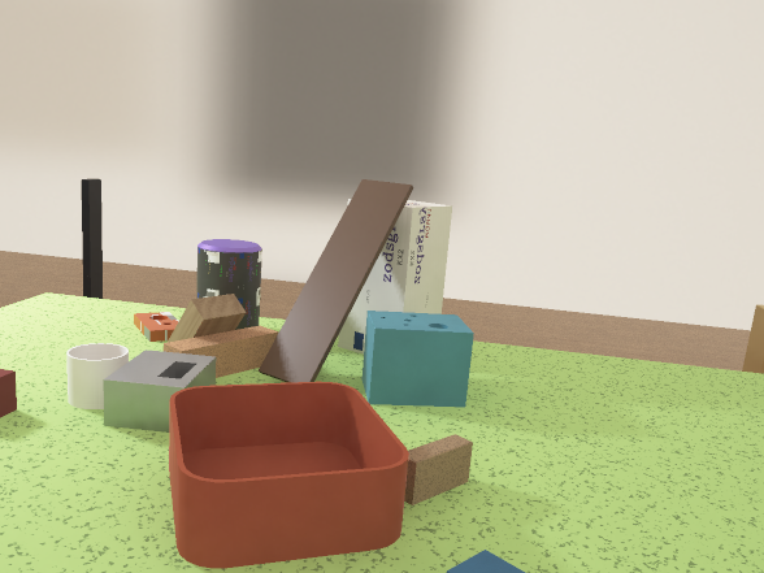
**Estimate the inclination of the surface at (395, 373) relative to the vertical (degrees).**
0

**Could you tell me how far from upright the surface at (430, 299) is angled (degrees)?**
0

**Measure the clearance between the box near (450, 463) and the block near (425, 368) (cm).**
13.8

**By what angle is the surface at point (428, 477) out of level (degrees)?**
90

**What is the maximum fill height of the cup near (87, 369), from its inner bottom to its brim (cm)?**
3.5

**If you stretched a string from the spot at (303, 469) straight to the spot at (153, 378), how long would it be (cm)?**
15.0

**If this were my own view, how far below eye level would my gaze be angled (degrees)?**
11

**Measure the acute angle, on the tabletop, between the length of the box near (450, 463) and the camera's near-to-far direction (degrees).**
46

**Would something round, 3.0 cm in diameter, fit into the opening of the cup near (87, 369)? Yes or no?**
yes

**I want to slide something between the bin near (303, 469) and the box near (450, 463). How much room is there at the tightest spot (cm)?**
0.9

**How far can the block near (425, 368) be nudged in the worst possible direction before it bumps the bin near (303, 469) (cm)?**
9.9

